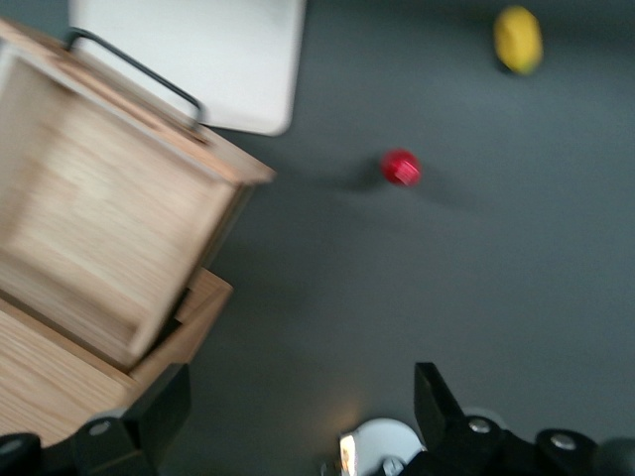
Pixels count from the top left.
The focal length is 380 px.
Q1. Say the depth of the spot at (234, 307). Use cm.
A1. About 74.6 centimeters

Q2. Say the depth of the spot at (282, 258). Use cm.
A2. About 71.5 centimeters

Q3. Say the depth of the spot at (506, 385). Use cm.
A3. About 73.9 centimeters

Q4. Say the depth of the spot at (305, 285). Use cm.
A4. About 72.4 centimeters

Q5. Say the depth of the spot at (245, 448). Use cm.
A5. About 82.2 centimeters

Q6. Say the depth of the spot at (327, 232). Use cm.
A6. About 69.7 centimeters

